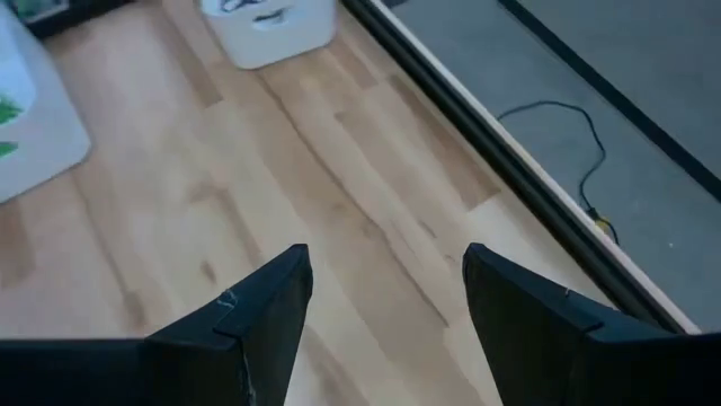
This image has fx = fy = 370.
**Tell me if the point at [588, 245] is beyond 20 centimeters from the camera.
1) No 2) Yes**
2

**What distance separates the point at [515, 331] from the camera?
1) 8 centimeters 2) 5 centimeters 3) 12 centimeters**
1

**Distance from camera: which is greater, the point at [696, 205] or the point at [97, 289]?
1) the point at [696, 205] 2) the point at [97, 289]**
1

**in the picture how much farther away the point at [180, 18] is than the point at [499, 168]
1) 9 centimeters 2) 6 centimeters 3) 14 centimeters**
1

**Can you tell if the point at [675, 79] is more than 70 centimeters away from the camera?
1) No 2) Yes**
2

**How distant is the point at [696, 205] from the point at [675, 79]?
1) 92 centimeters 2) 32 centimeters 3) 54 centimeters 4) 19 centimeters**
3

